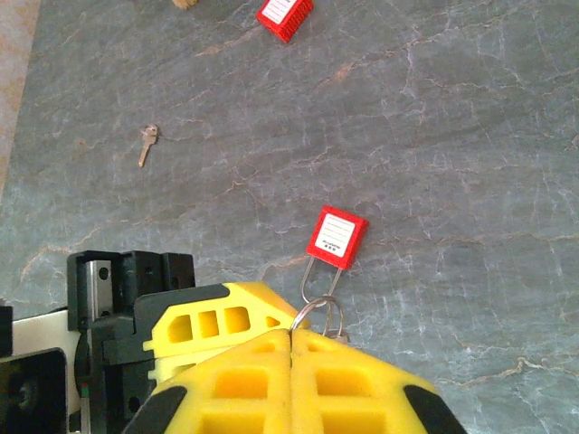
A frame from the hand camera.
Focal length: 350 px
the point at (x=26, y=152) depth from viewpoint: 54.2 centimeters
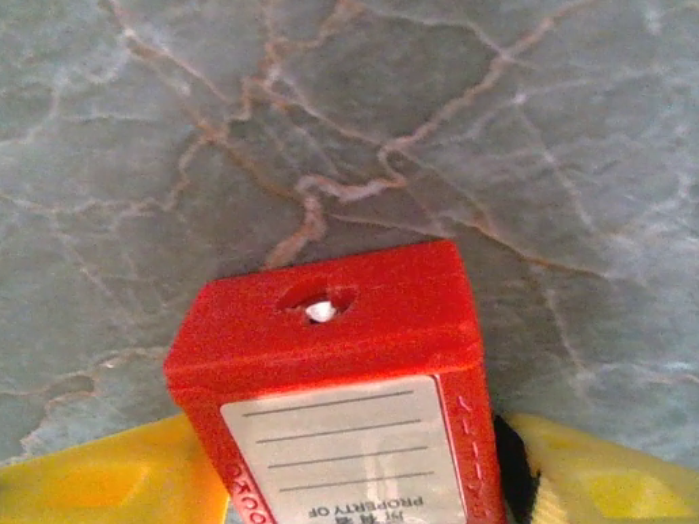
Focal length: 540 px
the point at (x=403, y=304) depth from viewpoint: 6.6 centimeters
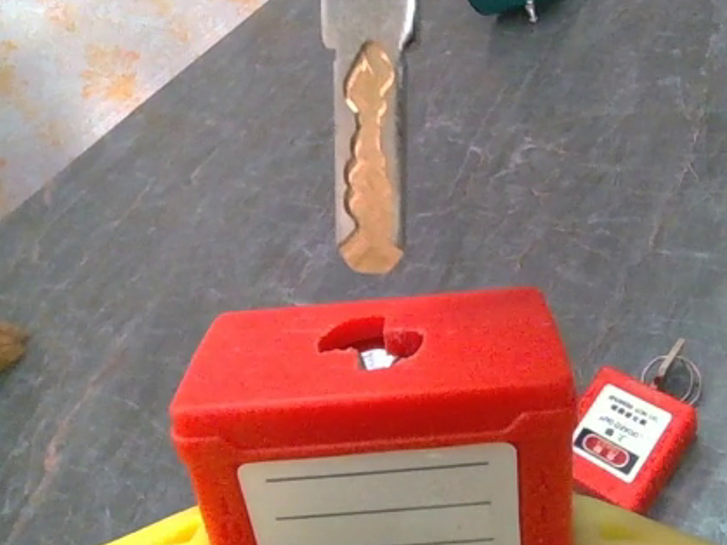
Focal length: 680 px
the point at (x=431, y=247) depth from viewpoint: 36.5 centimeters
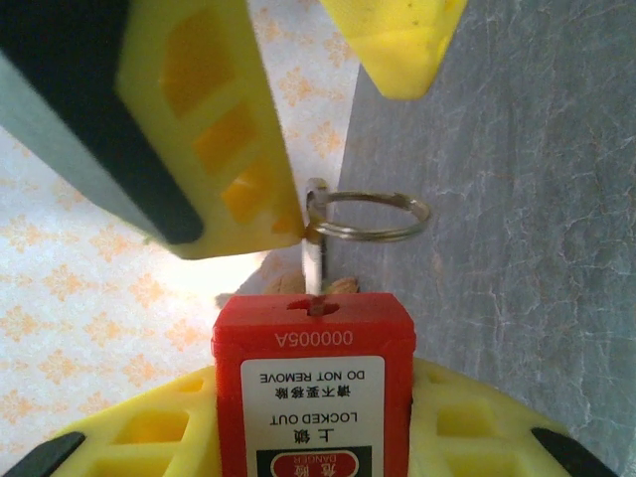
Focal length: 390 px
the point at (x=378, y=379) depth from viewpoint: 7.2 centimeters
